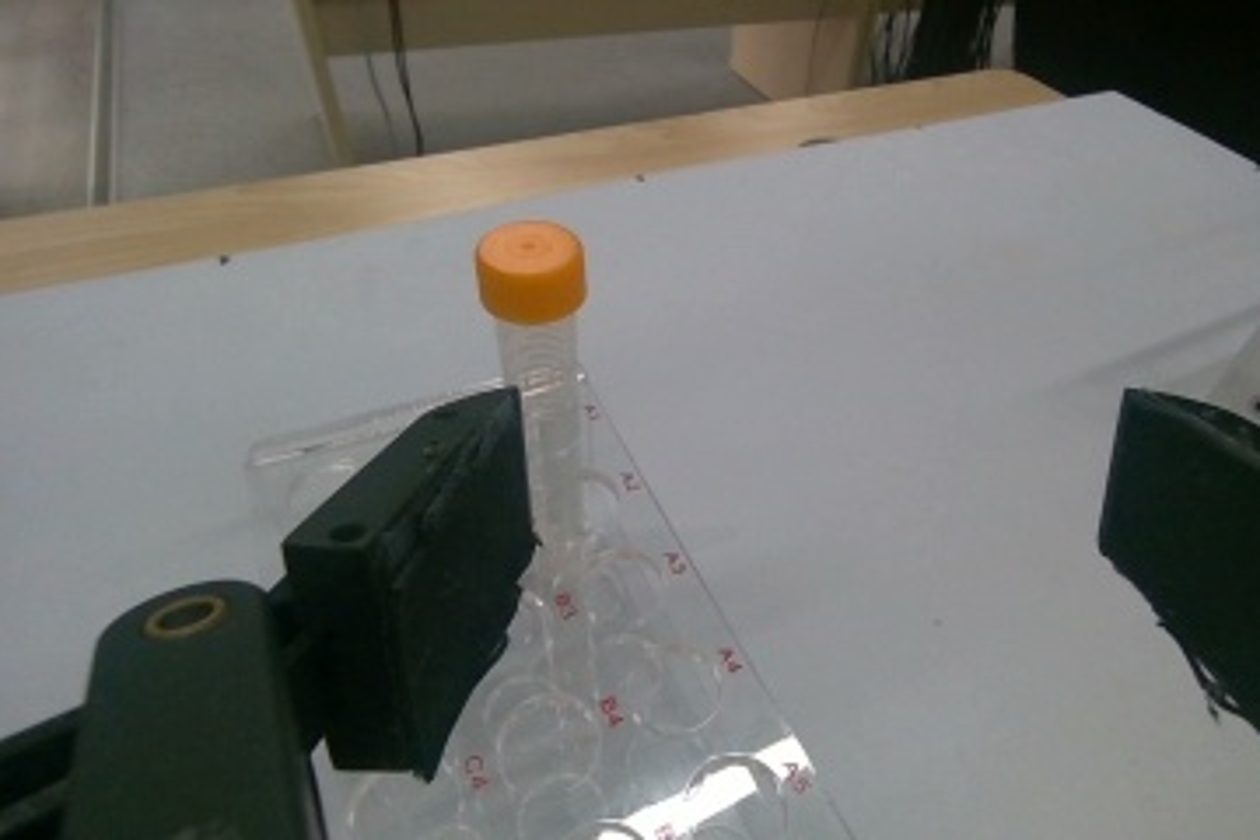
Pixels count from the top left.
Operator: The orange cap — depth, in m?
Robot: I'd estimate 0.145 m.
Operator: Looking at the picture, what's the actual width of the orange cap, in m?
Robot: The orange cap: about 0.020 m.
